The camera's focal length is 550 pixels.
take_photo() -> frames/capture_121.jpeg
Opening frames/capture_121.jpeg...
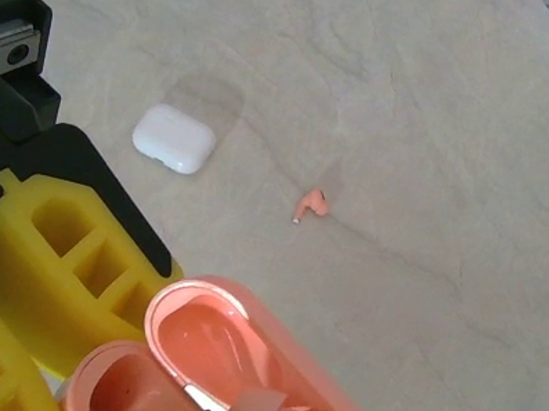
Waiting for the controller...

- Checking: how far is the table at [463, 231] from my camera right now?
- Approximately 0.450 meters.
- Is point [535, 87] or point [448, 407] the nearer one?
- Point [448, 407] is closer to the camera.
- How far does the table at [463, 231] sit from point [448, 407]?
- About 0.145 meters apart.
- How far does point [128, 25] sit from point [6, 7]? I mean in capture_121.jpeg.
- That's roughly 0.382 meters.
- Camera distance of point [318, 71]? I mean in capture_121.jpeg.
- Looks like 0.491 meters.
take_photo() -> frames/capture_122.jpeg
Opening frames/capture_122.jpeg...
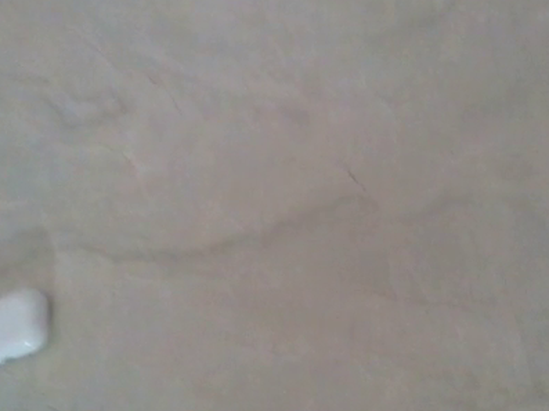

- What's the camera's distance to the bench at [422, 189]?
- The camera is 0.317 meters from the bench at [422, 189].
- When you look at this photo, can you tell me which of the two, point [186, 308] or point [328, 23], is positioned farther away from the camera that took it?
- Point [328, 23], I'd say.
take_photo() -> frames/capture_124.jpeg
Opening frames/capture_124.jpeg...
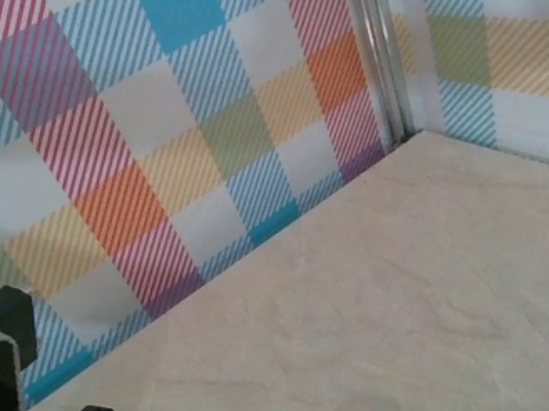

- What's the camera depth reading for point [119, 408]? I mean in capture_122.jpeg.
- Approximately 0.321 meters.
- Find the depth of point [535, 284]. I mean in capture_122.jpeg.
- I'd estimate 0.275 meters.
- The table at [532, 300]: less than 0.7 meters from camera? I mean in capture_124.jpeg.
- yes
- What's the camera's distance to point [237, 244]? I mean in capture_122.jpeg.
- Close to 0.342 meters.
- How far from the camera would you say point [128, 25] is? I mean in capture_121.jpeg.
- Depth: 0.478 meters.
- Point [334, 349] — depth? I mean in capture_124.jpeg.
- Maybe 0.520 meters.
